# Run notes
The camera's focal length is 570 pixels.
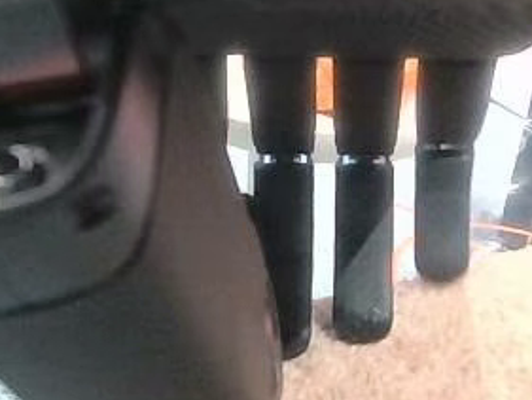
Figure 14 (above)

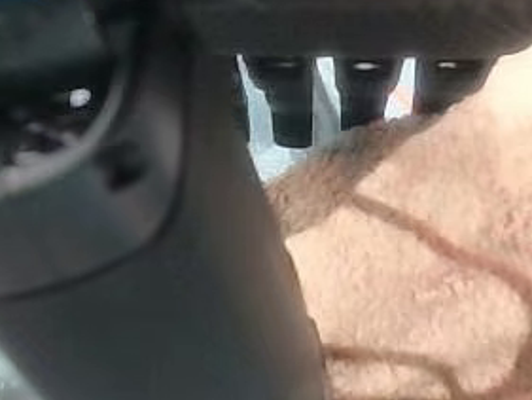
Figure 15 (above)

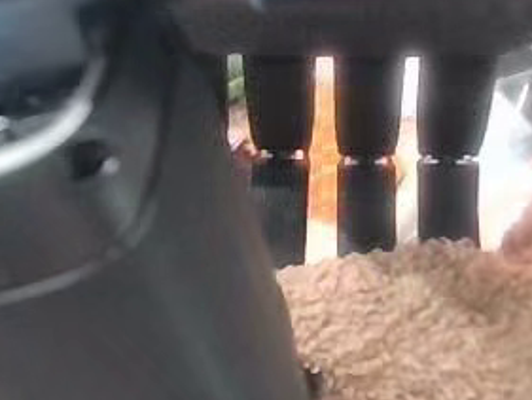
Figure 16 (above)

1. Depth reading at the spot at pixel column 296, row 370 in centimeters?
7.6 centimetres
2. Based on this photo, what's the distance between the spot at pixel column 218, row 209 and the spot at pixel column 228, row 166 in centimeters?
0.5 centimetres
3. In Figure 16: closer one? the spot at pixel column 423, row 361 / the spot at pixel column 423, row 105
the spot at pixel column 423, row 361
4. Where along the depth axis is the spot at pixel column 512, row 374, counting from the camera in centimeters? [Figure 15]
11.9 centimetres
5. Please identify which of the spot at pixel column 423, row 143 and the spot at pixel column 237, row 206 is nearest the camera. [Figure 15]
the spot at pixel column 237, row 206
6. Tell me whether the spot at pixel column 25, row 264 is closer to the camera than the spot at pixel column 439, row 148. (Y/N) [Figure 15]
Y
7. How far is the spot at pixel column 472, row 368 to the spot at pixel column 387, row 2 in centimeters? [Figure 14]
9.4 centimetres
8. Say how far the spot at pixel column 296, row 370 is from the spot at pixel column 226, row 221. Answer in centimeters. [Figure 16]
2.5 centimetres
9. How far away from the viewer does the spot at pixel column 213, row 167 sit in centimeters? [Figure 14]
6.8 centimetres
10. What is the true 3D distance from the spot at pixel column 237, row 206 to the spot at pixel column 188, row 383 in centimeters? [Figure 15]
2.0 centimetres
